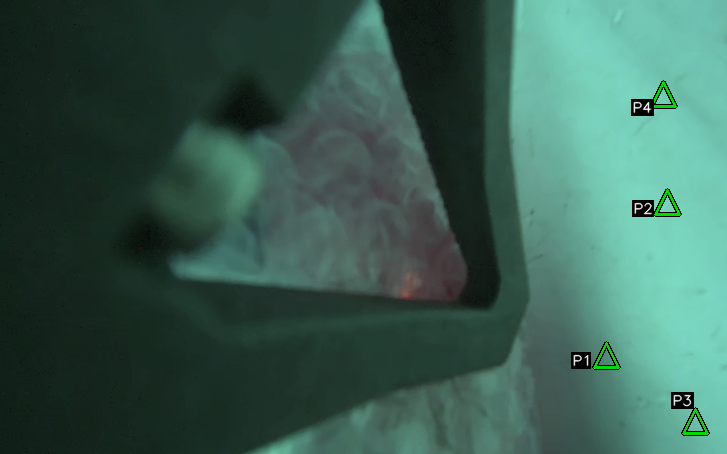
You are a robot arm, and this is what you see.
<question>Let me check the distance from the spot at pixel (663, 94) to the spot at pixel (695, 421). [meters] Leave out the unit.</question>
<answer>0.060</answer>
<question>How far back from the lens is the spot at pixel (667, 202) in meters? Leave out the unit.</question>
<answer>0.069</answer>
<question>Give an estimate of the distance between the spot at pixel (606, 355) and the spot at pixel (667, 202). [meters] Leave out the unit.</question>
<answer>0.033</answer>
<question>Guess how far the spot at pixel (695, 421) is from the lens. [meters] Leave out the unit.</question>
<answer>0.067</answer>
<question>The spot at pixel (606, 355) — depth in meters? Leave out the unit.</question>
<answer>0.078</answer>
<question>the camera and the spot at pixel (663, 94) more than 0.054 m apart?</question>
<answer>yes</answer>
